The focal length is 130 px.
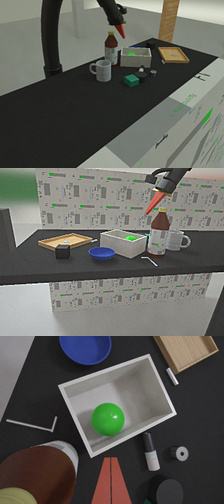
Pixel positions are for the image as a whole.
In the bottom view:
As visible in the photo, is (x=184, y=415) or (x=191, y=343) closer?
(x=184, y=415)

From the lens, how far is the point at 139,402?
0.273 m

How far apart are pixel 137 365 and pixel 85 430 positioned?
0.491 feet

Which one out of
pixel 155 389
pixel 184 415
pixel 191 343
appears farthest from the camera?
pixel 191 343

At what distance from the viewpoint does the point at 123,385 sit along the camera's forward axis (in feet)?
0.882

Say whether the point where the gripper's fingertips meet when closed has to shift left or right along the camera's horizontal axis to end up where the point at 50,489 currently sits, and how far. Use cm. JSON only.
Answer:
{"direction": "left", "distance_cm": 4.1}

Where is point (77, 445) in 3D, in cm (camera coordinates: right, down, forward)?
(-6.2, 4.6, 24.1)

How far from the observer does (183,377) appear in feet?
1.009

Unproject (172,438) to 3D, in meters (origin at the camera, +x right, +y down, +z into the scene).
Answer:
(0.129, 0.040, 0.285)

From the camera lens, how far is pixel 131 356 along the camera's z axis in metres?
0.283

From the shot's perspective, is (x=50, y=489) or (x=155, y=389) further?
(x=155, y=389)

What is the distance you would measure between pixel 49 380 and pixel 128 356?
0.166 m

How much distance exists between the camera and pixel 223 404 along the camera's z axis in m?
0.325

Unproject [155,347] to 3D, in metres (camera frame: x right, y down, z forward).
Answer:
(0.097, -0.161, 0.298)

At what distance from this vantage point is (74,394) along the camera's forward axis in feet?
0.776

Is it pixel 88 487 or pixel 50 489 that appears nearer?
pixel 50 489

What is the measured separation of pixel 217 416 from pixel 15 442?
1.398 feet

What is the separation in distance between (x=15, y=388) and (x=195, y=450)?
1.232ft

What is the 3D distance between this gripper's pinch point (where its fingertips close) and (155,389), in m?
0.177

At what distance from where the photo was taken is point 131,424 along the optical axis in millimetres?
265

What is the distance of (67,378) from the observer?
24.9cm

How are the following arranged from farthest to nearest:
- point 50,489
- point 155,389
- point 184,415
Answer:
point 184,415, point 155,389, point 50,489

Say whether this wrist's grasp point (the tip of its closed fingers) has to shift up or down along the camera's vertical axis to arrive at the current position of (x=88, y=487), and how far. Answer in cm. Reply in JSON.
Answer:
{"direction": "down", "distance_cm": 8.8}

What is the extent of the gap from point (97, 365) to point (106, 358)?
26 millimetres

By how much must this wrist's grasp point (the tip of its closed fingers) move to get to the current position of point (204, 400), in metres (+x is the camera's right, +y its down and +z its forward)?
(0.218, -0.079, 0.212)

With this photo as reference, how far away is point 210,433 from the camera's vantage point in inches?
12.13

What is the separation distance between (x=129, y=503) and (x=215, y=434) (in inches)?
13.37
